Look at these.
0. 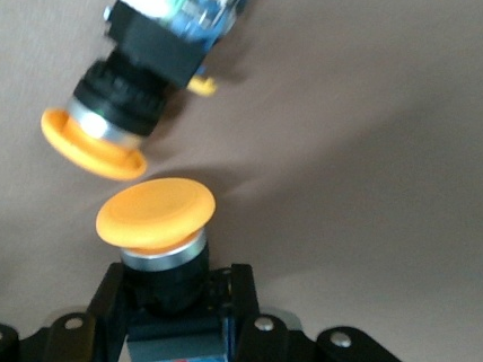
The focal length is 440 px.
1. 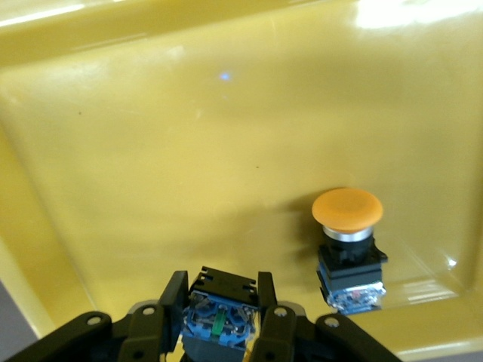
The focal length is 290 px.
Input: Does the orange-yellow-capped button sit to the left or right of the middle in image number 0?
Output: Left
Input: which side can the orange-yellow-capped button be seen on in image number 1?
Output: Right
